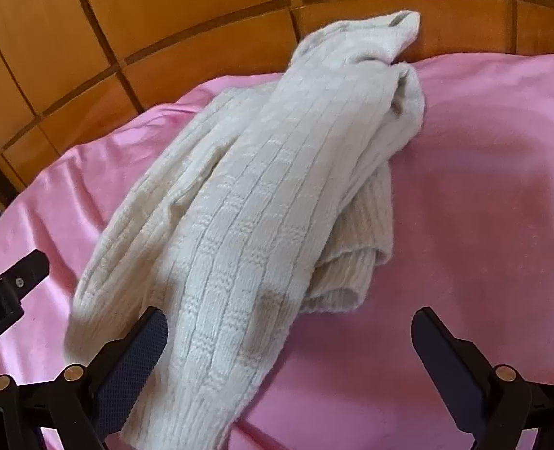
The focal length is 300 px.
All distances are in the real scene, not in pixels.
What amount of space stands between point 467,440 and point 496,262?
12.5cm

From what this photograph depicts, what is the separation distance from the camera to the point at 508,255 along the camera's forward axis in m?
0.17

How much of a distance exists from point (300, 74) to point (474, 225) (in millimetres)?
240

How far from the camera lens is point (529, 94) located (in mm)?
266

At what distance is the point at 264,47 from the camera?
44.1 cm

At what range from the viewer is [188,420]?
156 mm

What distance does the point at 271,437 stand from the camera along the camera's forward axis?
5.99 inches

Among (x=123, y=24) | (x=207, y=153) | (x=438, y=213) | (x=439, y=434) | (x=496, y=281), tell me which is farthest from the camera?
(x=123, y=24)

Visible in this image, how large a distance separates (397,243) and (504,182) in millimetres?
122

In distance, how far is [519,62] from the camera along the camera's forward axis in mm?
294

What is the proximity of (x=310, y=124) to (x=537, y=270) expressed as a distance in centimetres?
21.8

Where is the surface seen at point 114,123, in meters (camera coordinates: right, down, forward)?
(-0.372, -0.230, 0.592)

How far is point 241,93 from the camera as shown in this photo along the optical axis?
0.35m

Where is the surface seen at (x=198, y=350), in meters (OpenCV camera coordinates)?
(-0.048, 0.075, 0.168)

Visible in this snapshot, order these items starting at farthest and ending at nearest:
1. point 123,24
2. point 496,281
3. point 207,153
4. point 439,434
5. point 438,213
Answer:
point 123,24, point 207,153, point 438,213, point 496,281, point 439,434

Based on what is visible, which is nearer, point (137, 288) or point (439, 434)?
point (439, 434)

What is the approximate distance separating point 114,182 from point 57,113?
0.43m

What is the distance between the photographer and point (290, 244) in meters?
0.18

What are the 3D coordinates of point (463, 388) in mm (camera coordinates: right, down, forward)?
(51, 46, 64)

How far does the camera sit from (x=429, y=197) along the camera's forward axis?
0.733 feet

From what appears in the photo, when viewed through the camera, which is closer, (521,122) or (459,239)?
(459,239)

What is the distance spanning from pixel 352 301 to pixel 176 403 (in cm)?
12.9
